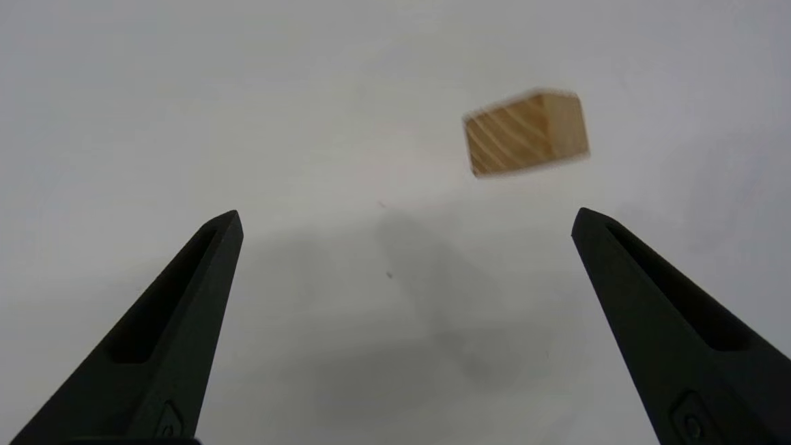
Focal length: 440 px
Q: Give me the longest visible dimension of the triangular block at (526, 132).
A: 4.9 centimetres
Q: width check, the triangular block at (526, 132) vs 1.6 centimetres: is it wider
Yes or no?
A: yes
Q: From this vantage point, how far off is the triangular block at (526, 132)?
A: 16.4 centimetres
